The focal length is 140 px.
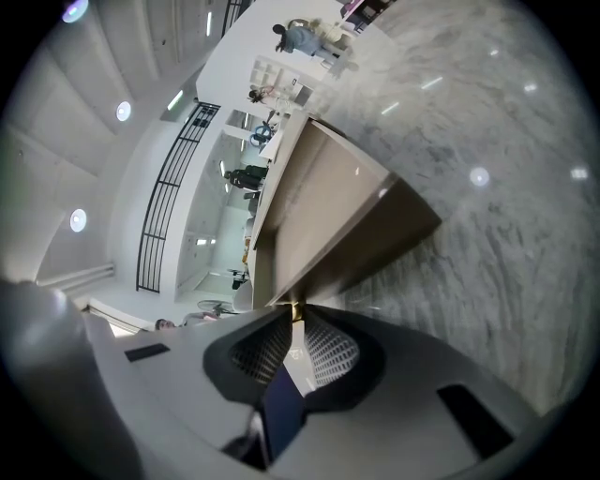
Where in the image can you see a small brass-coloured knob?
(294,315)

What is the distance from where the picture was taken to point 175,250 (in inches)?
114.98

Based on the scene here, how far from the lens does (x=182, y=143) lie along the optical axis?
10.037 ft

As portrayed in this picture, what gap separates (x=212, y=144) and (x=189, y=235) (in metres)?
2.828

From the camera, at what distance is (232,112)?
349.1 cm

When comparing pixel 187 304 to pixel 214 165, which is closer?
pixel 187 304

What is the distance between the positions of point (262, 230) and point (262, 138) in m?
0.311

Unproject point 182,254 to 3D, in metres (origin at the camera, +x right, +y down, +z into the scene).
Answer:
(-3.293, 0.517, 3.228)

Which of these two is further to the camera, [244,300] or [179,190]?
[179,190]

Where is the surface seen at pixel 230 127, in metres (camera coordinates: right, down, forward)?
(-2.199, -3.339, 3.477)

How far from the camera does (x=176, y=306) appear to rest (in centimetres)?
269.2

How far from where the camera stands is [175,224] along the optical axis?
2.953 m

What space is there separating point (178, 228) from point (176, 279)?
4.448ft

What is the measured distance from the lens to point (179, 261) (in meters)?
3.010

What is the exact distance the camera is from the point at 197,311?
2850mm

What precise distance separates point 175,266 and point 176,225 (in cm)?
106.4

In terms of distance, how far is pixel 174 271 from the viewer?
9.382 ft
